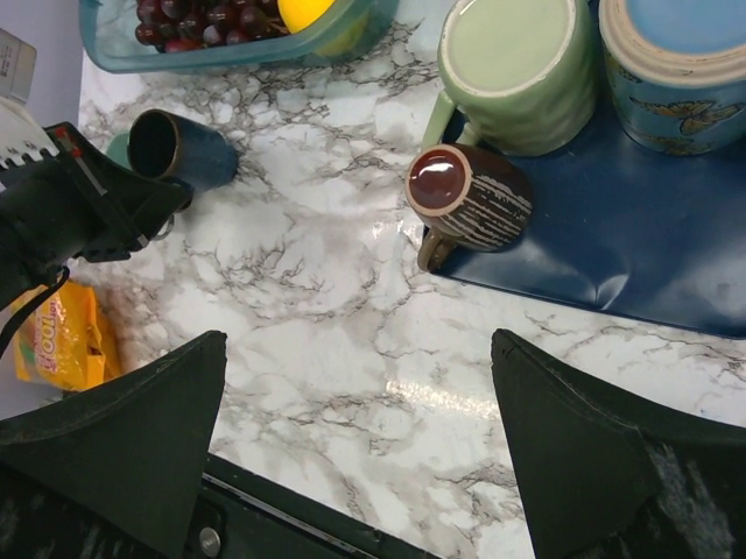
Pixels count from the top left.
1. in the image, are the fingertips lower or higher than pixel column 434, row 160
lower
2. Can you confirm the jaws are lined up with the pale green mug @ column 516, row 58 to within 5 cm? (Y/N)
N
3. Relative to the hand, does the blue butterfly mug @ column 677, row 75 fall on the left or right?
right
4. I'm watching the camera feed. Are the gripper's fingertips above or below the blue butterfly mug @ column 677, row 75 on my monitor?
below
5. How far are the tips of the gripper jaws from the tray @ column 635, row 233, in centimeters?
22.6 cm
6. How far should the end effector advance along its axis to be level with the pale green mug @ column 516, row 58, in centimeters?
16.2 cm
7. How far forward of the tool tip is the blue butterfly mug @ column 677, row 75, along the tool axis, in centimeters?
10.2 cm
